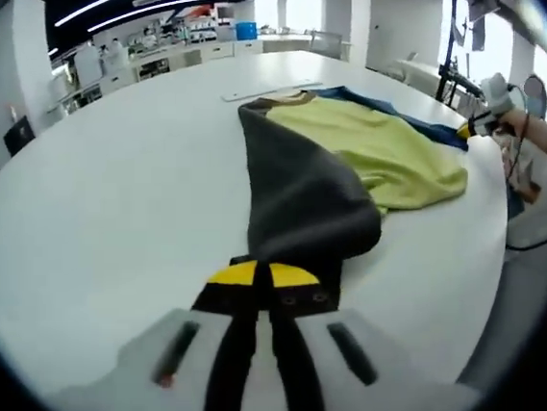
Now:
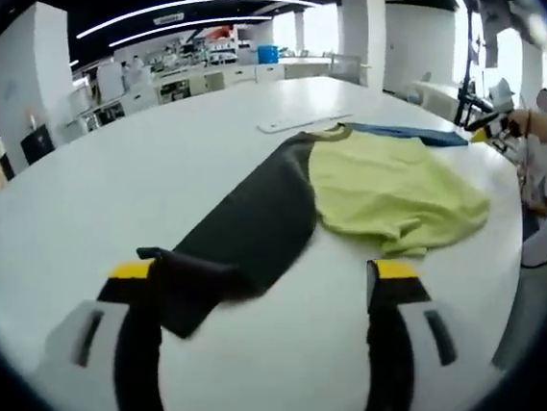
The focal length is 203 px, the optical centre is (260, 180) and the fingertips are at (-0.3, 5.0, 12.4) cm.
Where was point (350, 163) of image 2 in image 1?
[310, 126]
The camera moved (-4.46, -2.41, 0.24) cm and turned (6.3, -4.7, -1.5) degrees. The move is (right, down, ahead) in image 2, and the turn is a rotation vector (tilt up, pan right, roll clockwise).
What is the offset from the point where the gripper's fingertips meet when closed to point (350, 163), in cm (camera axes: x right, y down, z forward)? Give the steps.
Match in image 1: (310, 126)
Lens distortion: too large to triangulate
Depth ≈ 32.6 cm
Right of the camera ≈ 15.6 cm
Down from the camera ≈ -3.0 cm
Offset = (right, down, depth) - fingertips = (15.6, -3.0, 32.6) - (-0.3, 5.0, 12.4) = (15.9, -8.0, 20.2) cm
Between the fingers? no
